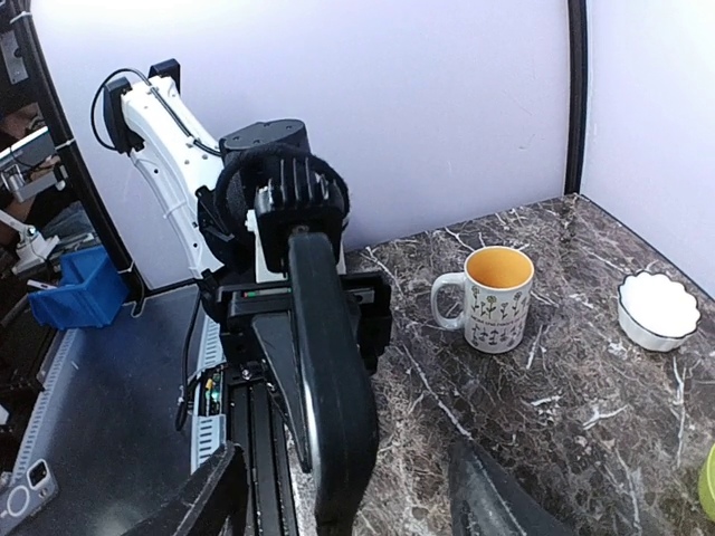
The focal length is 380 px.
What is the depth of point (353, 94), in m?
0.623
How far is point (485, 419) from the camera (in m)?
0.409
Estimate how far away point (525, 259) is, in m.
0.442
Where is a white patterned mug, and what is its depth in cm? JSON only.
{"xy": [489, 329], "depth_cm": 45.0}
